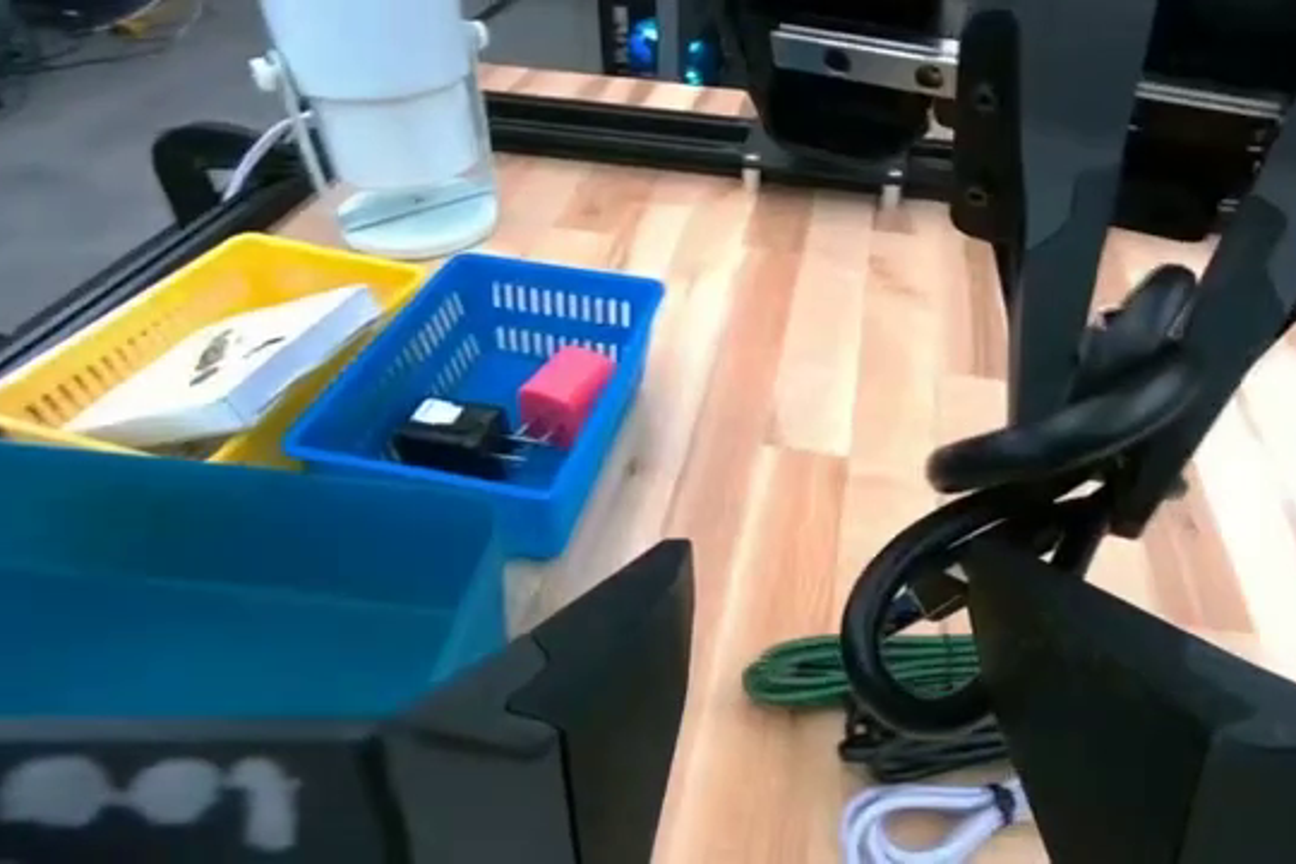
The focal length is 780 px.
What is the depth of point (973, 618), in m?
0.103
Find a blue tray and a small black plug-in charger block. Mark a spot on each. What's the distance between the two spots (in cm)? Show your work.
Blue tray: at (219, 591), depth ≈ 30.8 cm
Small black plug-in charger block: at (450, 440), depth ≈ 33.1 cm
Difference in the image plane ≈ 10.3 cm
Depth difference = 33.1 - 30.8 = 2.3 cm
Total distance = sqrt(difference in the image plane^2 + depth difference^2) = sqrt(10.3^2 + 2.3^2) = 10.6 cm
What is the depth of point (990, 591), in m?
0.096
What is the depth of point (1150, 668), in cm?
6.8
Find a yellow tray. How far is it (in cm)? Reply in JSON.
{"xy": [262, 272], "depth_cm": 40.5}
